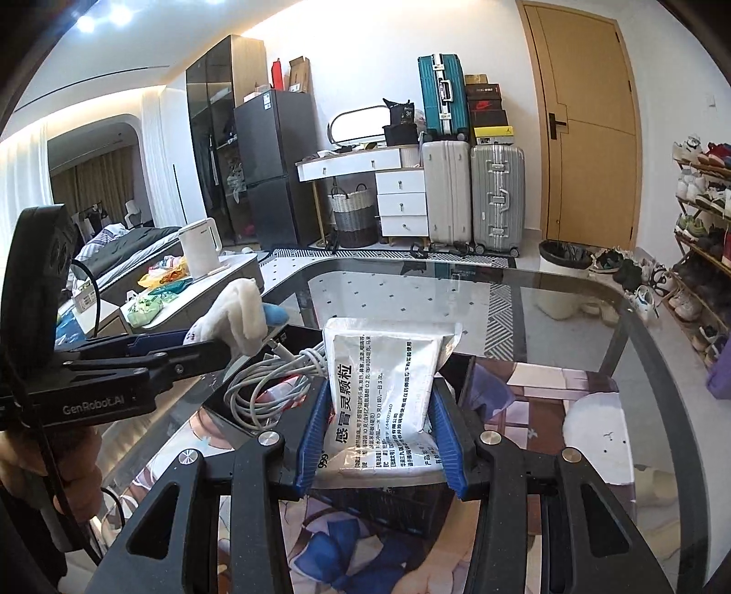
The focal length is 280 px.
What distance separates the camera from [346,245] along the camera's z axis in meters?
2.157

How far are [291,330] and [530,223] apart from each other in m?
2.278

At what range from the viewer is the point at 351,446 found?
10.6cm

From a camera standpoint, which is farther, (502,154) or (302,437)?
(502,154)

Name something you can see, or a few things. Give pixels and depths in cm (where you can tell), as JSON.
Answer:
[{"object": "silver sachet", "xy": [389, 389], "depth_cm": 11.6}, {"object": "coiled white cable", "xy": [274, 379]}]

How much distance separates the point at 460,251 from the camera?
5.952 ft

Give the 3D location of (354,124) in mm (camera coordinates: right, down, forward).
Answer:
(-207, -1589, 1914)

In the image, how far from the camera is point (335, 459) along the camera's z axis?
0.100m

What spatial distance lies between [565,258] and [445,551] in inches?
50.46

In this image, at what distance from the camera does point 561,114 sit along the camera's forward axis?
4.434 feet

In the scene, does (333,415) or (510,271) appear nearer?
(333,415)

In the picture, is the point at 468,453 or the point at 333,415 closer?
the point at 468,453

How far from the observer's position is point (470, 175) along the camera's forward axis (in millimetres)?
1557

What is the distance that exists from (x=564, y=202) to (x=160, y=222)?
427.8 centimetres

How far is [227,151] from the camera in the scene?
2.093m

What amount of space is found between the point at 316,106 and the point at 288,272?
1578 millimetres

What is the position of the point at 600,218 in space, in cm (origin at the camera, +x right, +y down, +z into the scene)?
(179.8, -80.0, 164.7)

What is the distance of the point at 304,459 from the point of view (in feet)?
0.234
